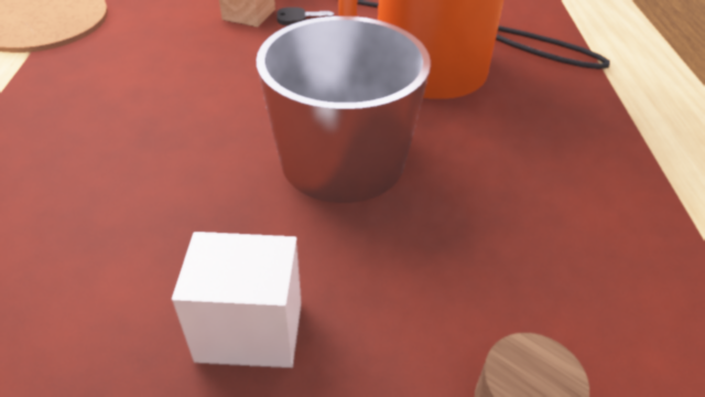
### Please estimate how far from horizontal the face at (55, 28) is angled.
0 degrees

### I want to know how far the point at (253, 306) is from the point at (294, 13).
28.2 centimetres

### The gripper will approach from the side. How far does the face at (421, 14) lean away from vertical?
0 degrees

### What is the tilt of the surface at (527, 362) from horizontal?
0 degrees

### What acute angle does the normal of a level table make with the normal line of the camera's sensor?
45 degrees

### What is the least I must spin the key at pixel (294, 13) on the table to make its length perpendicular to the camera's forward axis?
4 degrees

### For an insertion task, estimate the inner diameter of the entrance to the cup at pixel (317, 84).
7.3 centimetres

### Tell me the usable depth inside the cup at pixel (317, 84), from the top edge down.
5.4 centimetres

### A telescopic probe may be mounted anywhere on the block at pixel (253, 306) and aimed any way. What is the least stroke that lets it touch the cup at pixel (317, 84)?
5.6 centimetres

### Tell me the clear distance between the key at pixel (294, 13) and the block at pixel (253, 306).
23.8 centimetres

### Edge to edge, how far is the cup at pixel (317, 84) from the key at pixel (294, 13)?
11.7 centimetres

